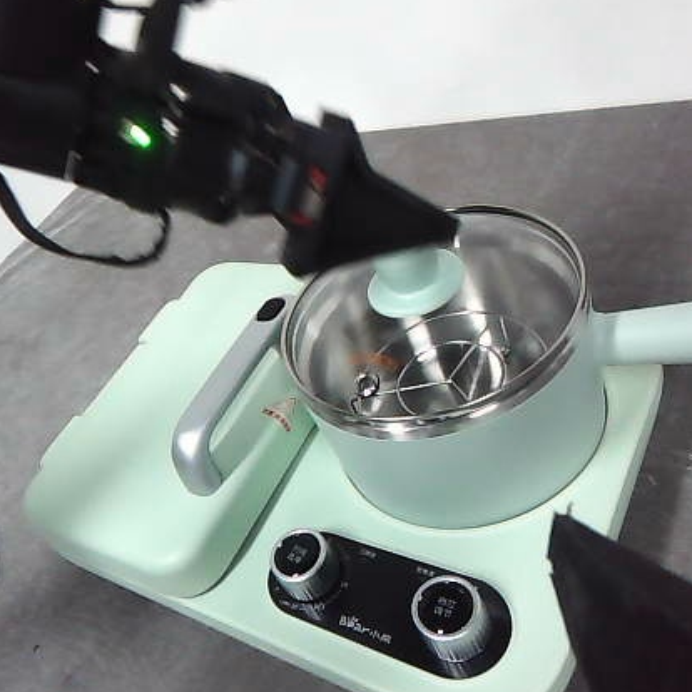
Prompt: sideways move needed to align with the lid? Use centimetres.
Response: right 5.6

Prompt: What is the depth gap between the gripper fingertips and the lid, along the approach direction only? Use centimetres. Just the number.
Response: 25.8

